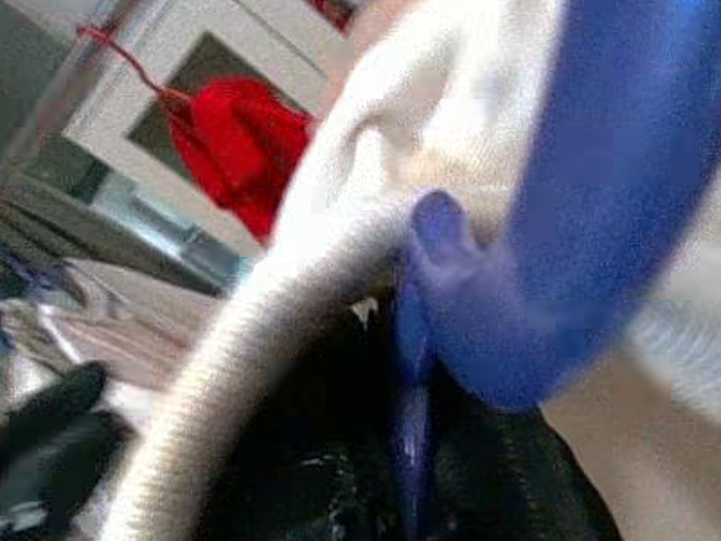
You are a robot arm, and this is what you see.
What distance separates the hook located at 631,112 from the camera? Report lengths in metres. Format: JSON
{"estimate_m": 0.05}

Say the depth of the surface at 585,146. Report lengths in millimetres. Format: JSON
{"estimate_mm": 55}

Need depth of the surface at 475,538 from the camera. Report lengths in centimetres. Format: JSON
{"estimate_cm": 6}

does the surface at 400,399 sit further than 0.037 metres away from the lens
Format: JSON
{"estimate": true}

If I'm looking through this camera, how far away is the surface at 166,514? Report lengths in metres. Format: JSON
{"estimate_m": 0.06}

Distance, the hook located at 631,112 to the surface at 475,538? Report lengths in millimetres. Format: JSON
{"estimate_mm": 36}

